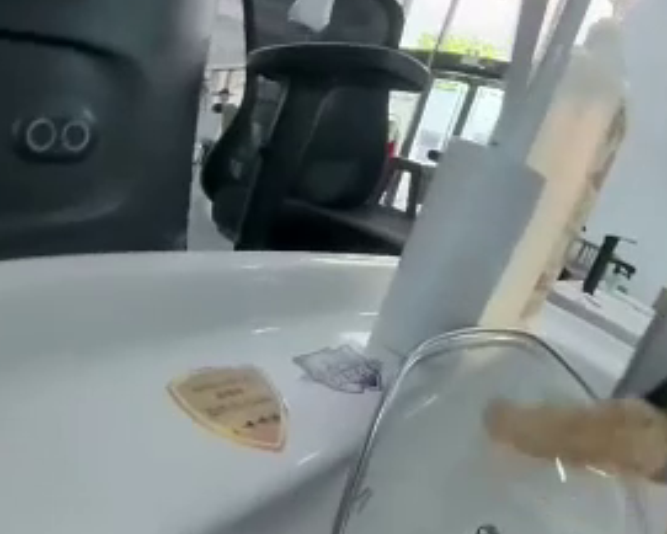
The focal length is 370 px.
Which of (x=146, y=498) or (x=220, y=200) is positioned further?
(x=220, y=200)

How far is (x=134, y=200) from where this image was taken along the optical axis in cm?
30.8

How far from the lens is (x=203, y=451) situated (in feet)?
0.319

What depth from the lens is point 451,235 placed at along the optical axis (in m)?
0.175

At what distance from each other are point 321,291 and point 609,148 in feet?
0.788

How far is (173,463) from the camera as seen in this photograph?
0.090 m

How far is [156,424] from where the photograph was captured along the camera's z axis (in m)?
0.101

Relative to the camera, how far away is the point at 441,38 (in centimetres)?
541.5

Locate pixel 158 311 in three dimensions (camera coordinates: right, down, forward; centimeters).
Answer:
(-6.8, 1.5, 14.1)

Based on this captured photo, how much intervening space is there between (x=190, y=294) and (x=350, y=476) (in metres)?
0.097

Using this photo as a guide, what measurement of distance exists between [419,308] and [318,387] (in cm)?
7.0

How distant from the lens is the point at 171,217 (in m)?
0.368

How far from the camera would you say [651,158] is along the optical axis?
3.168 metres

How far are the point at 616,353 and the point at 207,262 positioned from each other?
0.380 meters

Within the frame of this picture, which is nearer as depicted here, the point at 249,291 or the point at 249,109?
the point at 249,291

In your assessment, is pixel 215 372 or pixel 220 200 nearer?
pixel 215 372

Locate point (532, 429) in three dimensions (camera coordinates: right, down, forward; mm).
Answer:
(62, 48, 96)
